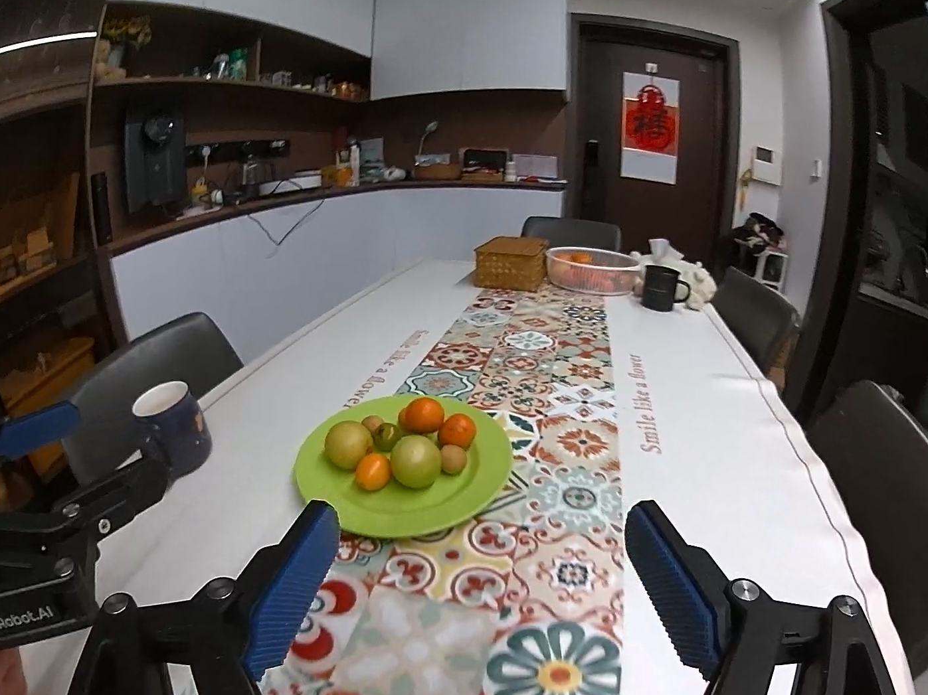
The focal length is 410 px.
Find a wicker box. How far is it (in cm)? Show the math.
Position in the image: (507, 262)
Edges: (475, 260), (544, 265)
Apparent span = √((544 - 475)² + (265 - 260)²) = 69 px
Physical span ≈ 16.9 cm
Depth = focal length × physical span / apparent span = 410 × 16.9 / 69 = 100.4 cm
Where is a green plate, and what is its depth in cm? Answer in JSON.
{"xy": [396, 511], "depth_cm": 35.0}
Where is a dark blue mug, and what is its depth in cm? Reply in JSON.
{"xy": [171, 424], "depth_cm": 34.6}
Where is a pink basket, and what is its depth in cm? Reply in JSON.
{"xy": [610, 271], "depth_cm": 93.6}
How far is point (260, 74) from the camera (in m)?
1.237
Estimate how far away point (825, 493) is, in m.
0.346
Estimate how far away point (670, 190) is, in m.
2.031
